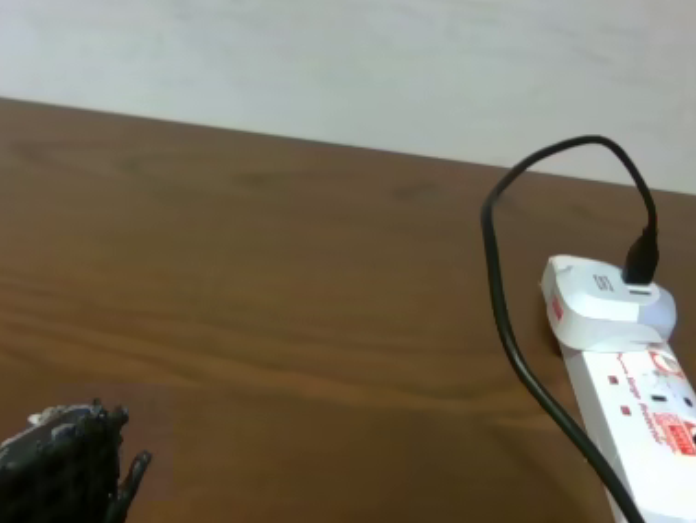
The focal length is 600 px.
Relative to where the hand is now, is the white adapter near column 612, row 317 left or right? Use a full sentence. The white adapter near column 612, row 317 lies to the gripper's right.
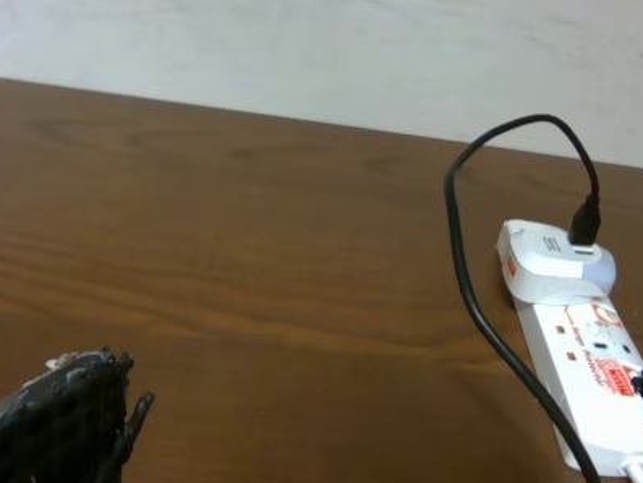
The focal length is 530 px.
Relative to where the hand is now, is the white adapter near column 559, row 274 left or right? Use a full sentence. The white adapter near column 559, row 274 lies to the gripper's right.
